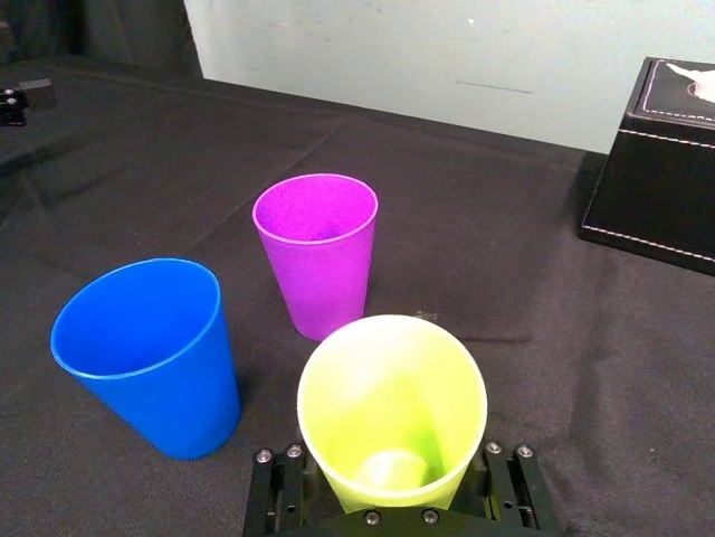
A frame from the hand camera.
Q1. From the camera's point of view, which is nearer: pixel (272,483) or pixel (268,433)?
1: pixel (268,433)
2: pixel (272,483)
A1. 2: pixel (272,483)

Q2. Which one is deeper in the image, pixel (472,476) or pixel (235,502)?
1: pixel (235,502)
2: pixel (472,476)
A2. 1: pixel (235,502)

Q3. Pixel (506,501) nearer to the lens than pixel (310,151)?
1: Yes
2: No
A3. 1: Yes

Q4. Pixel (272,483) and pixel (597,226): distance?
1: 28.3 cm
2: 15.0 cm
A4. 1: 28.3 cm

Q5. i need the depth for pixel (597,226)
1: 14.7 cm
2: 46.4 cm
3: 31.6 cm
4: 21.6 cm
A5. 3: 31.6 cm

